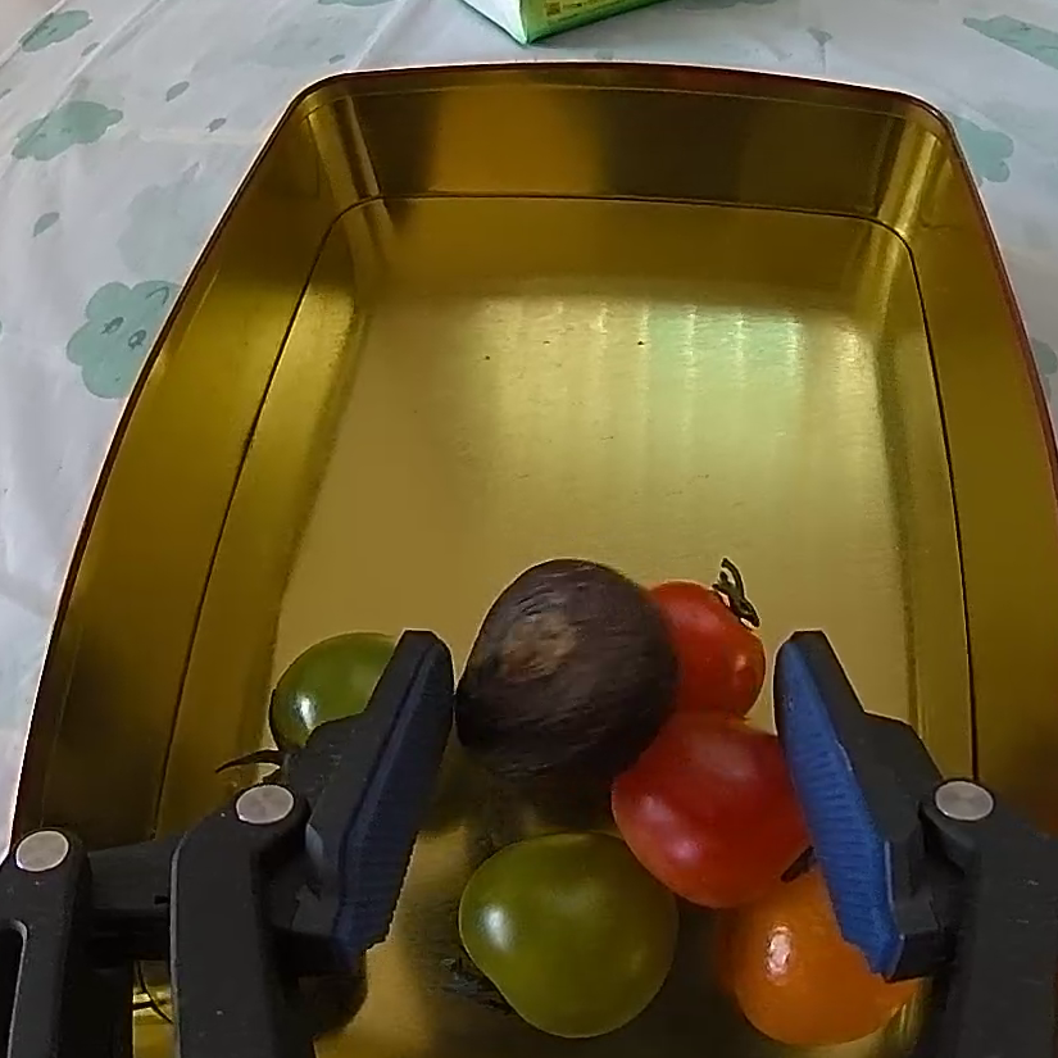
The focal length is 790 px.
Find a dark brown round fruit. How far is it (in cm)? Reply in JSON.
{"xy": [564, 690], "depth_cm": 11.0}
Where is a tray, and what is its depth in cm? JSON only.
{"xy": [643, 321], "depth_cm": 20.6}
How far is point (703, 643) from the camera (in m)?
0.134
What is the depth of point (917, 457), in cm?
18.5
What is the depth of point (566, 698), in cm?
11.0
